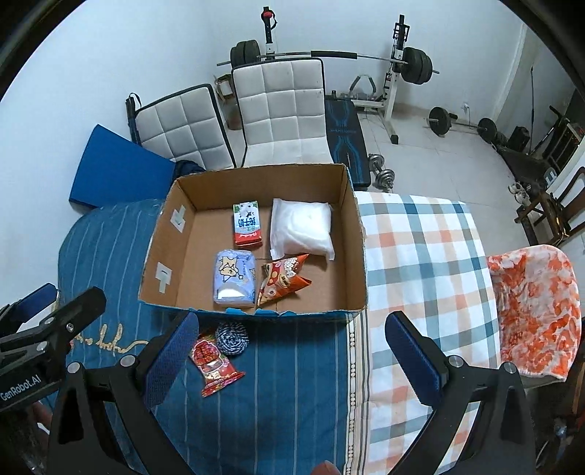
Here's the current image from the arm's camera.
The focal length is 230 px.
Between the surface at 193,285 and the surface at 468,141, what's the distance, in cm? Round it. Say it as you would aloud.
two hundred seventy-one centimetres

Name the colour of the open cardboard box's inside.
Brown

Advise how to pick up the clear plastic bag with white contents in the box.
Grip it gently around the middle and lift slowly so that the thin plastic doesn't tear.

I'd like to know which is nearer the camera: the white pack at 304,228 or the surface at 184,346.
the surface at 184,346

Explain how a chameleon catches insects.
It shoots out its long, sticky tongue to grab them.

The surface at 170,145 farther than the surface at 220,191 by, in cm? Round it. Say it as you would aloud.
forty centimetres

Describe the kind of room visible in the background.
It is a white-walled room with barbells and other gym equipment on a tiled floor.

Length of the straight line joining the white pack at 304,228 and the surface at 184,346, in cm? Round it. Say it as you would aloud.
thirty-one centimetres

